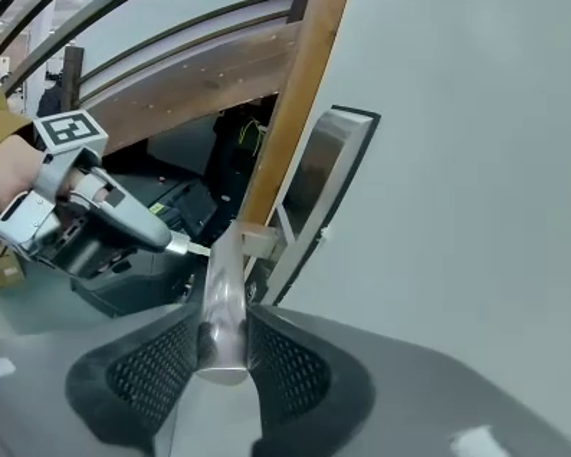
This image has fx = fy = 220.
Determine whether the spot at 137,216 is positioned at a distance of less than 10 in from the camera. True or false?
True
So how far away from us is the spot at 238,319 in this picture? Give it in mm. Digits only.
119
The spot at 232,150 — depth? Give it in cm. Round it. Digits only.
108
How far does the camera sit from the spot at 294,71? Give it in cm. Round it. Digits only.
45
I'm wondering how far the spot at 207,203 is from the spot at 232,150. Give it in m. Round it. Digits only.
0.38
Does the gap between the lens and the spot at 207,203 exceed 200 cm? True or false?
False
